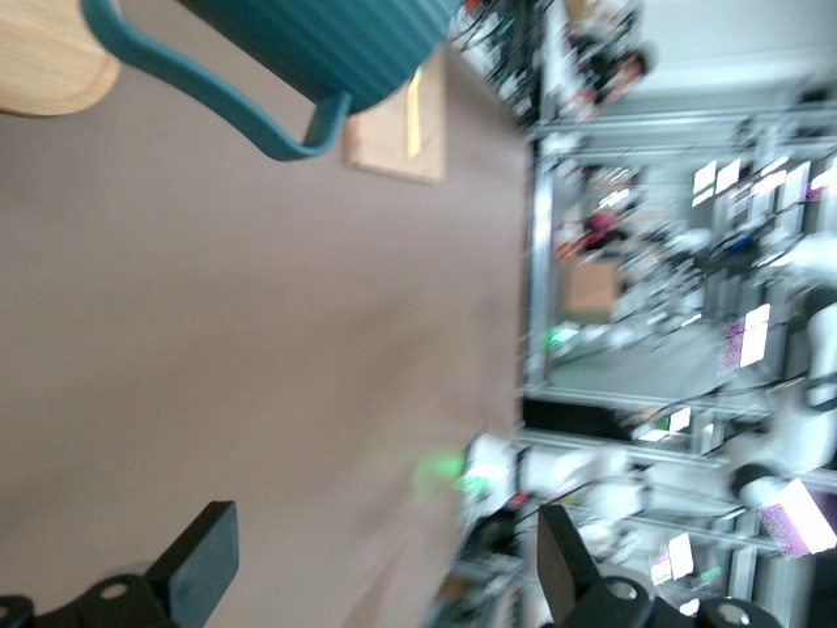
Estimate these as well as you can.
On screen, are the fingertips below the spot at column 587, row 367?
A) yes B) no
A) yes
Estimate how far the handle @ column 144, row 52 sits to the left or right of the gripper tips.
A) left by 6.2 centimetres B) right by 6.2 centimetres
A) left by 6.2 centimetres
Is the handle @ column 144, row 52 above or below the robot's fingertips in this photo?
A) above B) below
A) above
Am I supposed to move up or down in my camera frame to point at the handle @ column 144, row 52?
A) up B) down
A) up
